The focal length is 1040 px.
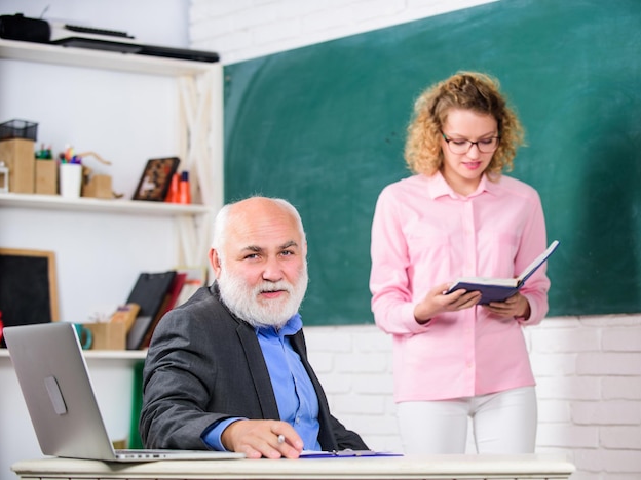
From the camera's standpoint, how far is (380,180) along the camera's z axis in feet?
13.9

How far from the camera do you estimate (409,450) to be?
292cm

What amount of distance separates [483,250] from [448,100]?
1.53ft

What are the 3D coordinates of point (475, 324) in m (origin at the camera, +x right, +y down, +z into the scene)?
(0.45, 0.25, 3.02)

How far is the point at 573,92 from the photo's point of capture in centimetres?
365

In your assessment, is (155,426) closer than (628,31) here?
Yes

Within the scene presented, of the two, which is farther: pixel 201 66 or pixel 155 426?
pixel 201 66

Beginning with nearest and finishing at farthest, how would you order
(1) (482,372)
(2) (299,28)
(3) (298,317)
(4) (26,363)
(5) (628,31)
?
(4) (26,363) < (3) (298,317) < (1) (482,372) < (5) (628,31) < (2) (299,28)

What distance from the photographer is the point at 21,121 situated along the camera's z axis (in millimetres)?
4457

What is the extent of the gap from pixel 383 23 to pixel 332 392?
5.11 feet

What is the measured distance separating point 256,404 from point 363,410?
88.0 inches

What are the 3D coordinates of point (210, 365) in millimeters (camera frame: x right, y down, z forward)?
(-215, 245, 2020)

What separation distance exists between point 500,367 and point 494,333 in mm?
103

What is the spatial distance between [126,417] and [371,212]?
1530 millimetres

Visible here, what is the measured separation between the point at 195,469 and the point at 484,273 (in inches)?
67.4

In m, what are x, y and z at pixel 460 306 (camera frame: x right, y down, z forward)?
(0.39, 0.18, 2.87)

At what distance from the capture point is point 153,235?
16.3 feet

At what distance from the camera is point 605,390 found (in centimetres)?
349

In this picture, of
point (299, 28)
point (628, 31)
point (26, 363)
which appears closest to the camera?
point (26, 363)

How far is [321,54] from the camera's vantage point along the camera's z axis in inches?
179

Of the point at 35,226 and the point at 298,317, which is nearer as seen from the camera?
the point at 298,317

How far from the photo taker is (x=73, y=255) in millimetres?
4734

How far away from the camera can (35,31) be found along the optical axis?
15.0 ft
